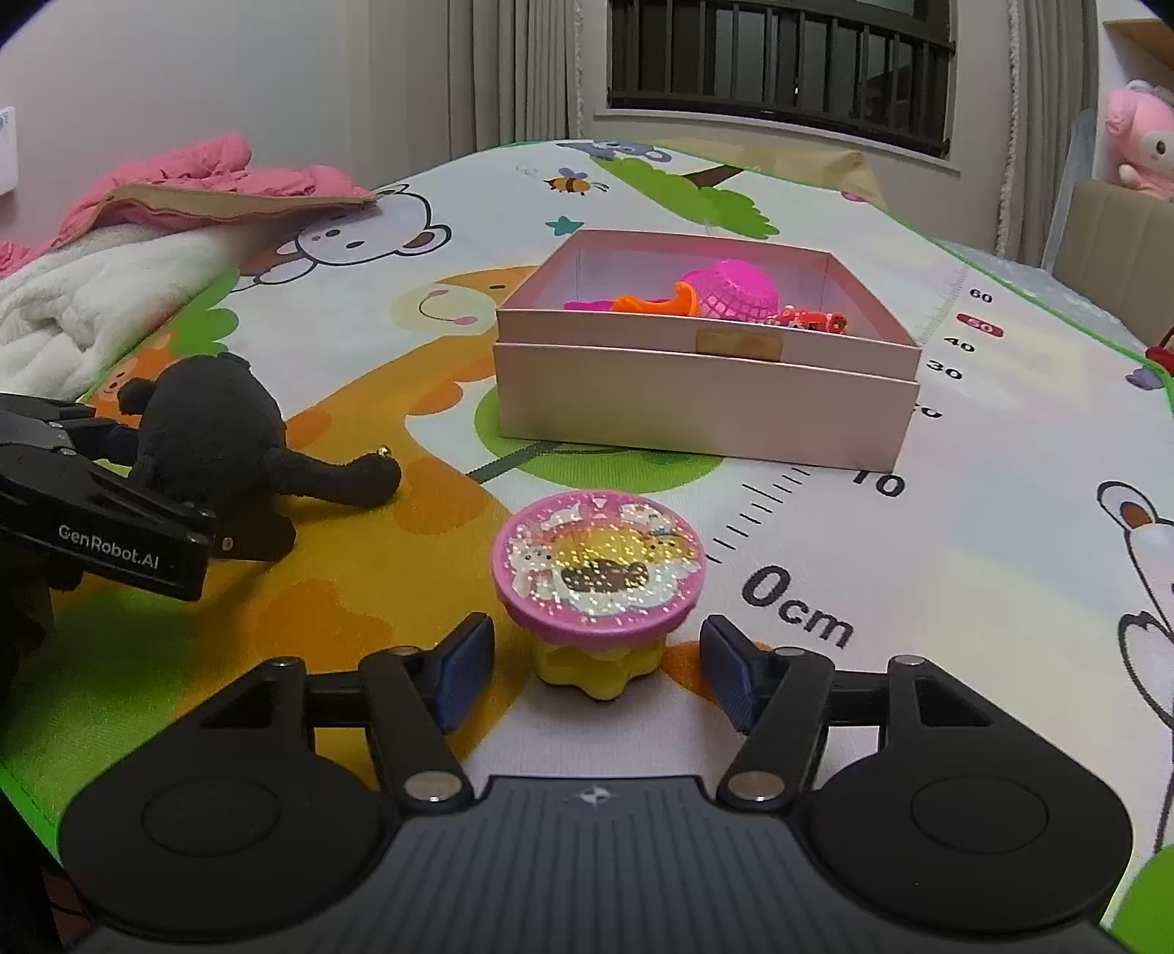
To pick up the toy lid near (596, 571), how wide is it across, in centimeters? Answer: 5cm.
I want to know how far the toy lid near (596, 571) is from the camera. I need it in centimeters. Answer: 12cm.
How far from the toy lid near (596, 571) is the black plush near (213, 448), in centimeters? Answer: 15cm.
Checking: how far is the black plush from my camera right now, in centimeters? Answer: 17cm.
